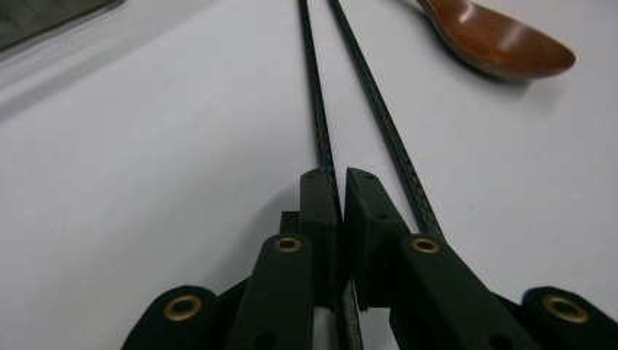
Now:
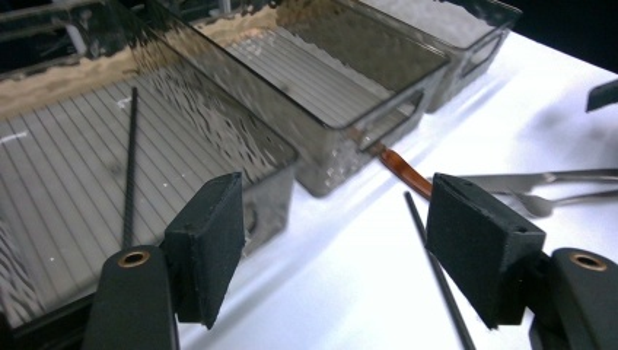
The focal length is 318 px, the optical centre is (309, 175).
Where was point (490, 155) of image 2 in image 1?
out of view
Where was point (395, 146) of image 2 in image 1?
out of view
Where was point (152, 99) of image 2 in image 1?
out of view
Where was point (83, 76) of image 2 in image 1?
out of view
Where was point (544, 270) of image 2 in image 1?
on the gripper
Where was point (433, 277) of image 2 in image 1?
[342, 53]
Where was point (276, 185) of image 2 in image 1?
out of view
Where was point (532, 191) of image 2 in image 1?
out of view
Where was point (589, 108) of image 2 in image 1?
out of view
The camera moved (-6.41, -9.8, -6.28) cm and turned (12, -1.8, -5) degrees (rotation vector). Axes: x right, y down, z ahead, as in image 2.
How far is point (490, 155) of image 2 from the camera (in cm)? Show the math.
Same point in image 1: out of view, so can't triangulate
Estimated depth ≈ 31.2 cm
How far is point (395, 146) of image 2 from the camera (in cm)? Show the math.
Same point in image 1: out of view, so can't triangulate
Estimated depth ≈ 30.6 cm
